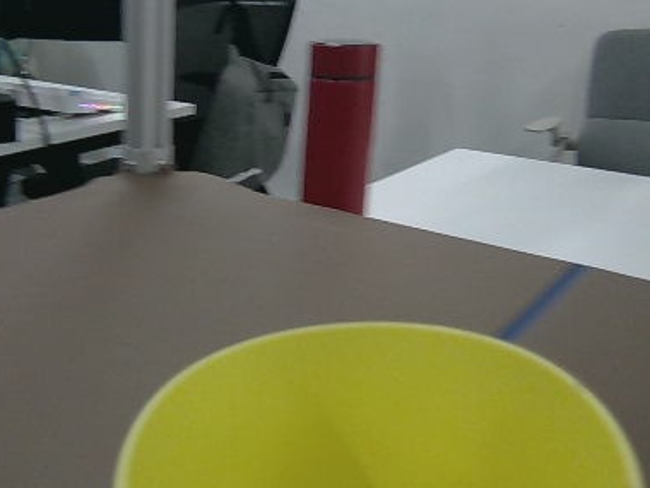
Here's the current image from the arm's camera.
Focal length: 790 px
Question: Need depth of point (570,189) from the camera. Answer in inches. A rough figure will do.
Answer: 42 inches or so.

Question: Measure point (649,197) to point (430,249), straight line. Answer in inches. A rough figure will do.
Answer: They're about 21 inches apart.

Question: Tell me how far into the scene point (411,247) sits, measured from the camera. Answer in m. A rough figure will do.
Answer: Around 0.65 metres.

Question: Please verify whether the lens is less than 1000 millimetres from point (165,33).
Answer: yep

